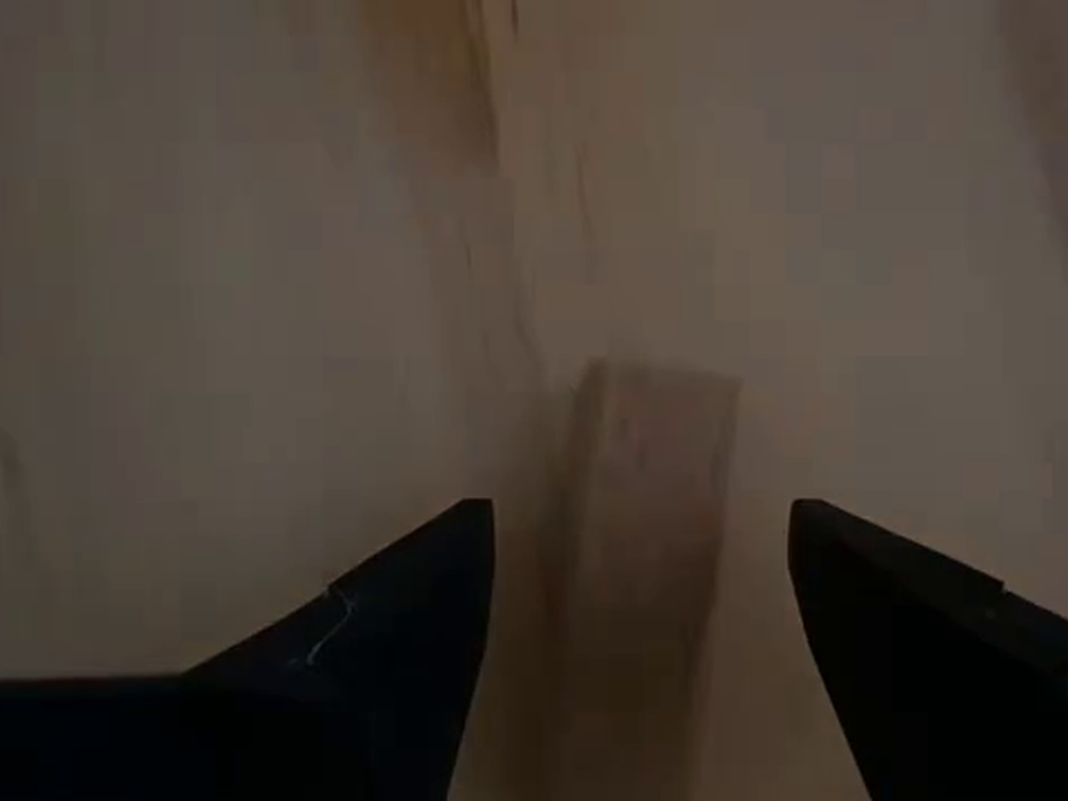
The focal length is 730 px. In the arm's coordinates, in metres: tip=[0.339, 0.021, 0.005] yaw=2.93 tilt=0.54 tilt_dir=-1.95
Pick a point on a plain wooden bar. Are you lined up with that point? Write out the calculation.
Plain wooden bar: at (644, 517)
Where the gripper would land: (627, 526)
Gap right in the image ≈ 0.004 m
Gap up in the image ≈ 0.002 m
Image right, in the arm's axes = (cos(yaw), sin(yaw)) = (cos(2.93), sin(2.93)) = (-0.978, 0.210)
Image up, in the arm's axes = (-sin(yaw), cos(yaw)) = (-0.210, -0.978)
Move = gap right · image right + gap up · image up = 0.004 · (-0.978, 0.210) + 0.002 · (-0.210, -0.978) = (-0.004, -0.001) m
Target = tip + move = (0.339, 0.021) + (-0.004, -0.001) = (0.335, 0.020) m
Length of the move = √((-0.004)² + (-0.001)²) = 0.004 m
Lined up (within 0.02 m)? 0.004 < 0.02, so yes
